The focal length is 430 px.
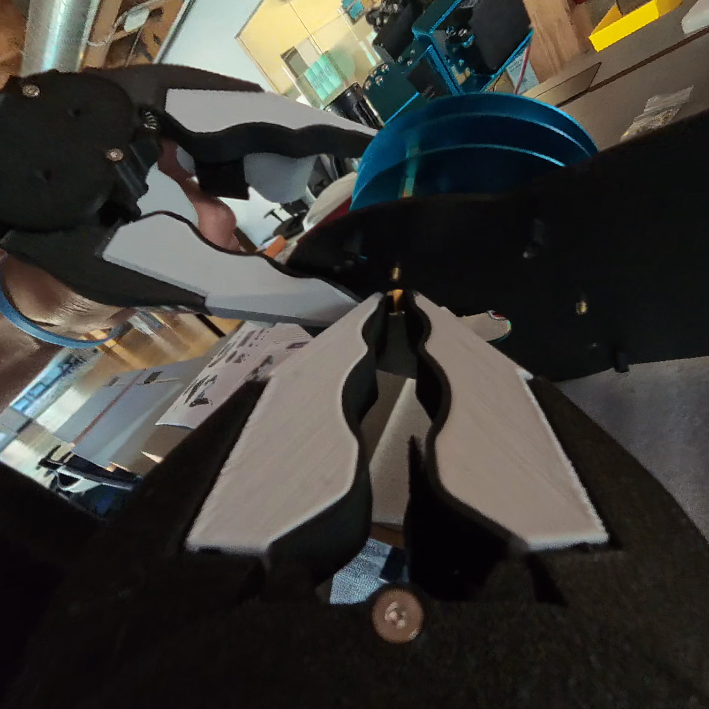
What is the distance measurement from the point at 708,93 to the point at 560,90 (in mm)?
307

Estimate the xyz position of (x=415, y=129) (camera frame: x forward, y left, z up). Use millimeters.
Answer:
(174, -26, 94)

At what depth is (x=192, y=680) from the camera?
0.163 feet

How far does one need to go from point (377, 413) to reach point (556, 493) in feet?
0.84

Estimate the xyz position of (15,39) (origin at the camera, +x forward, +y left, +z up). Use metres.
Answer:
(4.008, 2.902, 2.741)

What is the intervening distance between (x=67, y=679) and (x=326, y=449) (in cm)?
4.3

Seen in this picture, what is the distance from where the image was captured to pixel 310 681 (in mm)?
48

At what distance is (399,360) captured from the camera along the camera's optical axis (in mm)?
202

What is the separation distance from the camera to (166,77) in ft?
0.62

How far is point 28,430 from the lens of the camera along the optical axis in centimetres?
496.7

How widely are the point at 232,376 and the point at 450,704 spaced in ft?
1.95

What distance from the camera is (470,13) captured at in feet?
0.82

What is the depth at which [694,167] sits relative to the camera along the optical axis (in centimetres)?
9.0

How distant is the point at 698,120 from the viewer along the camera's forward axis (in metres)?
0.08

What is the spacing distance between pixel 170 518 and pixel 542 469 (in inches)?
2.39

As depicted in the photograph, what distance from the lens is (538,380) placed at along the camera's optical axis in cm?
9.1

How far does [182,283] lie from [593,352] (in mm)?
169

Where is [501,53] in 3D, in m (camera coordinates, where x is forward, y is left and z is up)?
(0.272, -0.099, 0.202)
